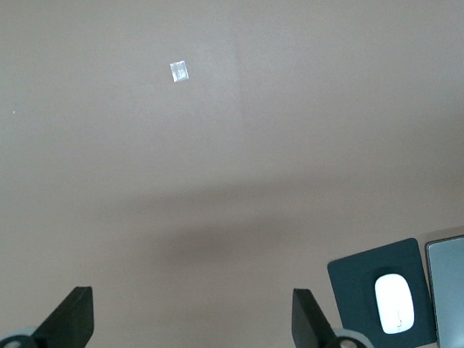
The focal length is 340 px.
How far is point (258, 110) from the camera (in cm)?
55.1
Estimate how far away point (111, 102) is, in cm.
54.9
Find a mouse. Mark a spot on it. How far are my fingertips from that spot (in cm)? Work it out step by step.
Where the fingertips would meet: at (193, 296), depth ≈ 16.4 cm
Mouse: at (393, 297), depth ≈ 58.0 cm
Ahead = object depth - fingertip depth = 58.0 - 16.4 = 41.6 cm
Right of the fingertips ≈ 31.9 cm
Down from the fingertips ≈ 16.1 cm
Straight-line distance = √(ahead² + right² + down²) = √(41.6² + 31.9² + 16.1²) = 54.8 cm
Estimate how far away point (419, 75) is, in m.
0.543
